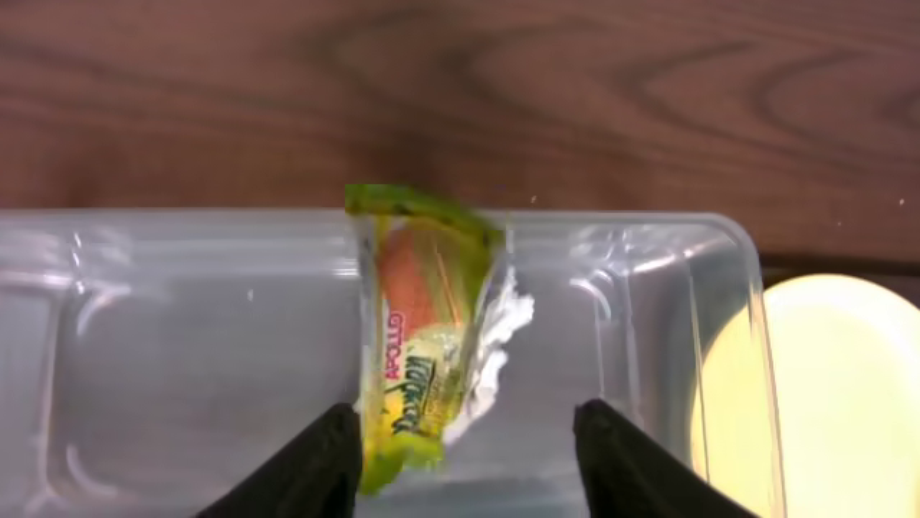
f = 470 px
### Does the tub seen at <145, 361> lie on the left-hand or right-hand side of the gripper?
Confirmed: left.

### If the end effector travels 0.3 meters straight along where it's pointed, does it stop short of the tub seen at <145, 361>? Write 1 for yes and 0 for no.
0

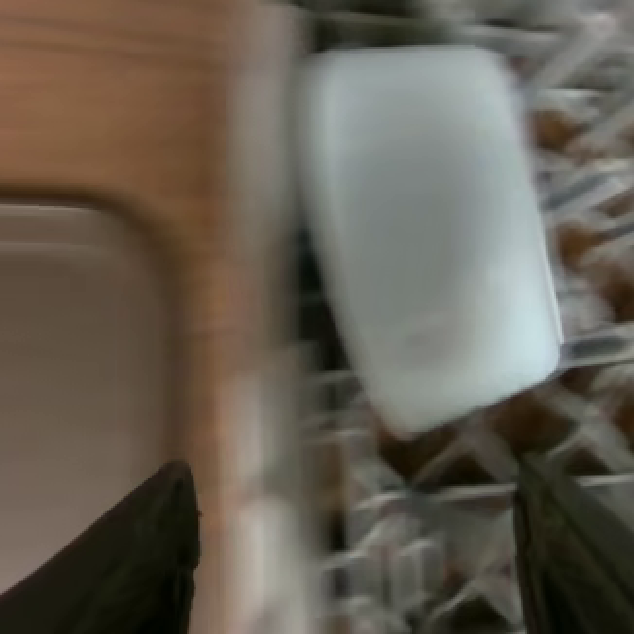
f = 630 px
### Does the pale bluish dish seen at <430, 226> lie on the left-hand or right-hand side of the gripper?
Confirmed: right.

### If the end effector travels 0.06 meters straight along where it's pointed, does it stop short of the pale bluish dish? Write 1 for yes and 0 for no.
1

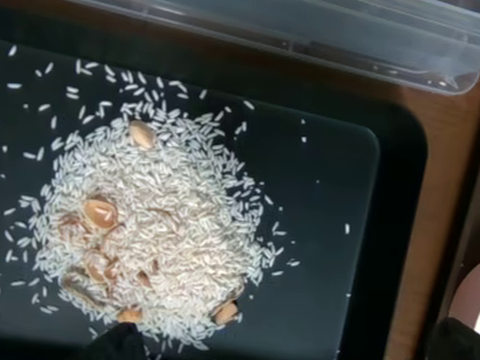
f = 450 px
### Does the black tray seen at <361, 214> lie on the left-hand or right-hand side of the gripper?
Confirmed: right.

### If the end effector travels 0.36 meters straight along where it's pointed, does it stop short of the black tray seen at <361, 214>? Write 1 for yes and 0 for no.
0

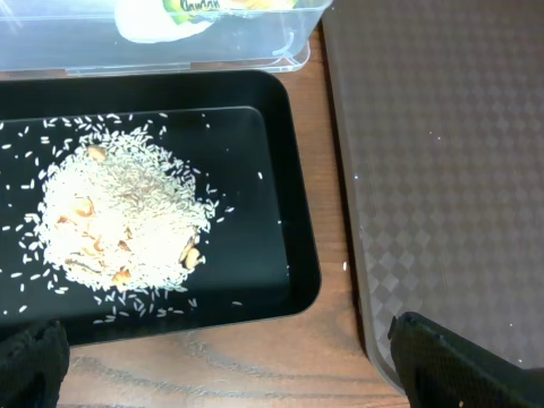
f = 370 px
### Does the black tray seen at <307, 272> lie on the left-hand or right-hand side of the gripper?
Confirmed: right.

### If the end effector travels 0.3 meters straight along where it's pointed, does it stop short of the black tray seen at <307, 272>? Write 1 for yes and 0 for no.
0

